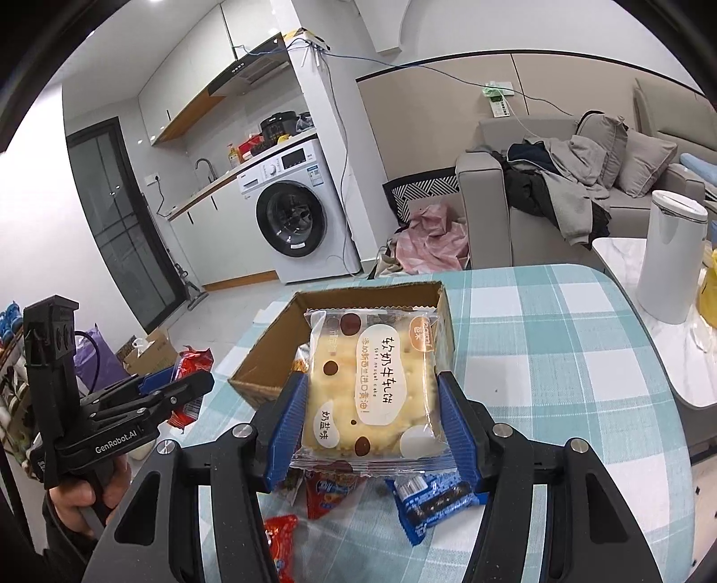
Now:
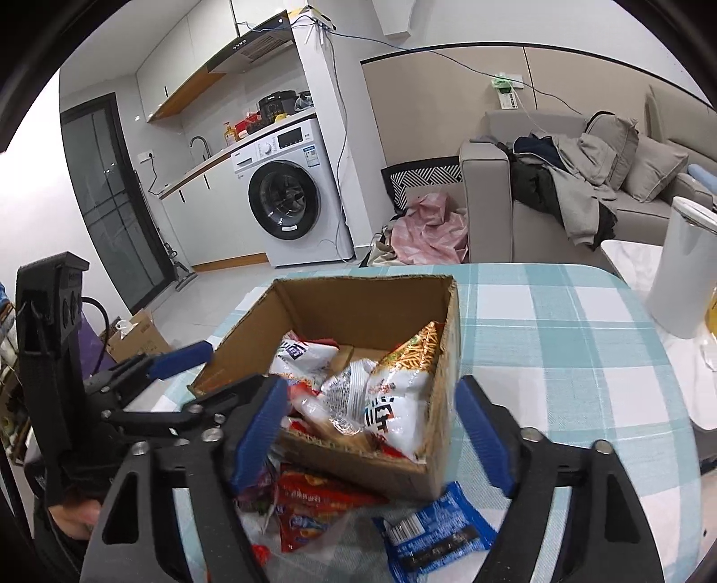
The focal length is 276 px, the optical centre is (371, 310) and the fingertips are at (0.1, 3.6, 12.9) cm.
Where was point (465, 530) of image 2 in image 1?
[460, 485]
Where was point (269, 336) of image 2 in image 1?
[290, 344]
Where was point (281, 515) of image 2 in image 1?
[309, 481]
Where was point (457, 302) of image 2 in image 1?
[446, 303]
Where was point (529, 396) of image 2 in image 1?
[515, 378]
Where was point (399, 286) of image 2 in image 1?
[398, 293]
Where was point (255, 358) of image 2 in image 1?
[278, 365]
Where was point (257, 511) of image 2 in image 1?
[286, 488]
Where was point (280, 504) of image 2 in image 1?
[308, 471]
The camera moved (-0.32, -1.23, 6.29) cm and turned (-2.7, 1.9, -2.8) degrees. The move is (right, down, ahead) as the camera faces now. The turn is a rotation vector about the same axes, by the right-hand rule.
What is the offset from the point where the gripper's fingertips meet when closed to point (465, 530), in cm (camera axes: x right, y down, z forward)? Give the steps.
Match in image 1: (460, 485)
Lens distortion: too large to triangulate
Depth by eye ≈ 14.2 cm
Right of the camera ≈ 6.8 cm
Down from the camera ≈ 15.9 cm
From the fingertips = (right, down, depth) − fingertips = (6.8, 15.9, 14.2) − (0.1, 3.6, 12.9) = (6.7, 12.3, 1.3) cm
If I closed now, would that point be between the fingertips? no
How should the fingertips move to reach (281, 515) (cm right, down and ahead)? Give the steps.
Match in image 1: (309, 481)
Lens distortion: too large to triangulate
Depth by eye ≈ 16.2 cm
Right of the camera ≈ -7.0 cm
Down from the camera ≈ 16.1 cm
From the fingertips = (right, down, depth) − fingertips = (-7.0, 16.1, 16.2) − (0.1, 3.6, 12.9) = (-7.1, 12.5, 3.3) cm
If I closed now, would that point be between the fingertips? no
